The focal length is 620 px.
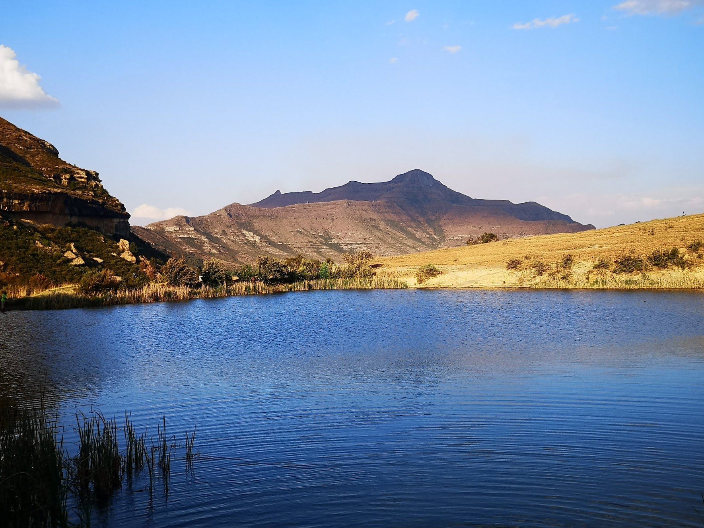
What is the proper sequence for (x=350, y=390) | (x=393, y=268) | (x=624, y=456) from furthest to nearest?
(x=393, y=268), (x=350, y=390), (x=624, y=456)

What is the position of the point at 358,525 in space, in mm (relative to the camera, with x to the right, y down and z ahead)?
(75, 2946, 7059)

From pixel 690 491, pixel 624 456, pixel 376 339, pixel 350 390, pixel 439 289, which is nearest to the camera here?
pixel 690 491

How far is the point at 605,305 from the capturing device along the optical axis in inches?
1274

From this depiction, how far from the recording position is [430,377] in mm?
15523

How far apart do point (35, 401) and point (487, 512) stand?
32.5ft

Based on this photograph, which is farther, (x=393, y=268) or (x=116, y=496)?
(x=393, y=268)

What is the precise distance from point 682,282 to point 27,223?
49297 mm

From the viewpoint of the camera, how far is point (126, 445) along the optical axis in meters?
10.0

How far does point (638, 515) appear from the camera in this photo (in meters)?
7.07

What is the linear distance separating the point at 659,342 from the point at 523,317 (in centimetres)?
853

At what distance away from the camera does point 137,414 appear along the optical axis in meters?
12.3

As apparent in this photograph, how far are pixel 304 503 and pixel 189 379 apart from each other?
8917 millimetres

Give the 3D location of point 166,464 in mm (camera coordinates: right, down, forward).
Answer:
(-2640, 2851, 8933)

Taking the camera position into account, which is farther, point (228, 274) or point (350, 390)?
point (228, 274)

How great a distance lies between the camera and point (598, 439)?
10066 millimetres

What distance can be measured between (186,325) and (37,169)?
140ft

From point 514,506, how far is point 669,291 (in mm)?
37135

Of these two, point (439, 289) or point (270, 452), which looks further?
point (439, 289)

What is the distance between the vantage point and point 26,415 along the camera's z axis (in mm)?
8760

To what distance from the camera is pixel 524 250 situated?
60931mm

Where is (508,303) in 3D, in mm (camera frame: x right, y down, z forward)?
(9013, 2263, 35826)

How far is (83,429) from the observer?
33.8 ft
